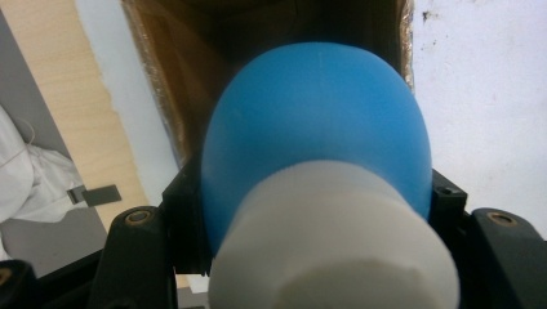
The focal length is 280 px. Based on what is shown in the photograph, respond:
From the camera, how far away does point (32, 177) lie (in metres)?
1.009

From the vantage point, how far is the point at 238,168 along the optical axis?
86 millimetres

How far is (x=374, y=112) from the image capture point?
3.31 inches

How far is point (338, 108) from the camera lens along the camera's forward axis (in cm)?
8.2

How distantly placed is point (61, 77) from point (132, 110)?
0.084 meters

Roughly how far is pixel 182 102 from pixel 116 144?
23.0 centimetres

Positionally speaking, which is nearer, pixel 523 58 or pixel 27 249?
pixel 523 58

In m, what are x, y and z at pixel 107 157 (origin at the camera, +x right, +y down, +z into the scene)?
(-0.190, 0.003, 0.319)

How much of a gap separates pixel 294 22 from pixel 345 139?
20.1cm

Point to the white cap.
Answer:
(316,168)

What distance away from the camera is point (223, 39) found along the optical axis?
24.7cm

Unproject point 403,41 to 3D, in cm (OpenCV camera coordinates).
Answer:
(4.7, -4.1, 10.2)

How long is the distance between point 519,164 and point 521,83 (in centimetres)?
8.2

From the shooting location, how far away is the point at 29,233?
1.144m

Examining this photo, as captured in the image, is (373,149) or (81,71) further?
(81,71)

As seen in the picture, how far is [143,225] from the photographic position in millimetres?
82

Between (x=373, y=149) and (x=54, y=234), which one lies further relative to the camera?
(x=54, y=234)

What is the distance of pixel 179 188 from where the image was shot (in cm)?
9.3
